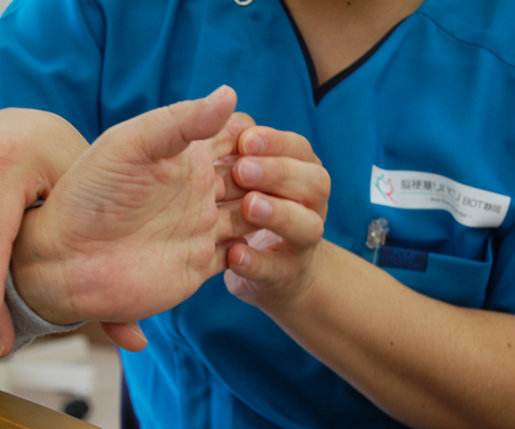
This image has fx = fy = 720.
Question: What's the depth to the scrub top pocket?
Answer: 21.4 inches

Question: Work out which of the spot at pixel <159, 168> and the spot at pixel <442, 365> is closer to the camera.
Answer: the spot at pixel <159, 168>

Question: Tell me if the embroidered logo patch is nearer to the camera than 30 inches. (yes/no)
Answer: yes

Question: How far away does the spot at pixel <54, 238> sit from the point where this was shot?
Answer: 15.9 inches

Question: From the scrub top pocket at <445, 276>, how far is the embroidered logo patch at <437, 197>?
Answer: 2.4 inches

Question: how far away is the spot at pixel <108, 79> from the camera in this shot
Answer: 22.1 inches

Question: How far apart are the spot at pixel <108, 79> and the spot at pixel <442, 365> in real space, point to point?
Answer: 13.1 inches

